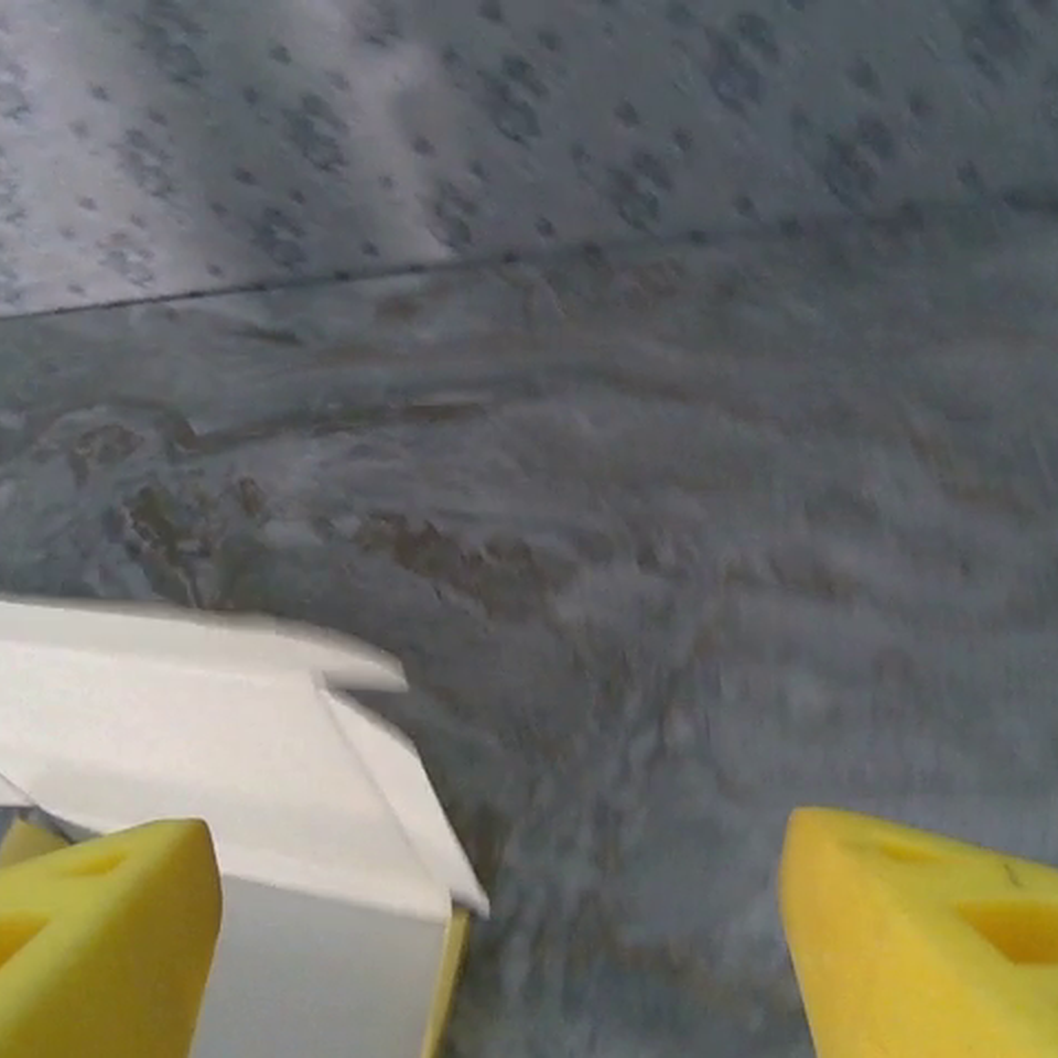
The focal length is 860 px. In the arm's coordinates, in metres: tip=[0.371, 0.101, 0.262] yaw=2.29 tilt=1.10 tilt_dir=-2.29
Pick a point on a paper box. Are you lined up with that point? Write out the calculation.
Paper box: at (106, 717)
Going straight down, the gripper lands: below the image
Error right in the image ≈ -0.166 m
Error up in the image ≈ 0.093 m
Image right, in the arm's axes = (cos(yaw), sin(yaw)) = (cos(2.29), sin(2.29)) = (-0.659, 0.752)
Image up, in the arm's axes = (-sin(yaw), cos(yaw)) = (-0.752, -0.659)
Move = error right × image right + error up × image up = -0.166 × (-0.659, 0.752) + 0.093 × (-0.752, -0.659) = (0.039, -0.186) m
Goal = tip + move = (0.371, 0.101) + (0.039, -0.186) = (0.410, -0.085) m
Length of the move = √(0.039² + (-0.186)²) = 0.190 m
Lined up (within 0.02 m)? 0.190 ≥ 0.02, so no
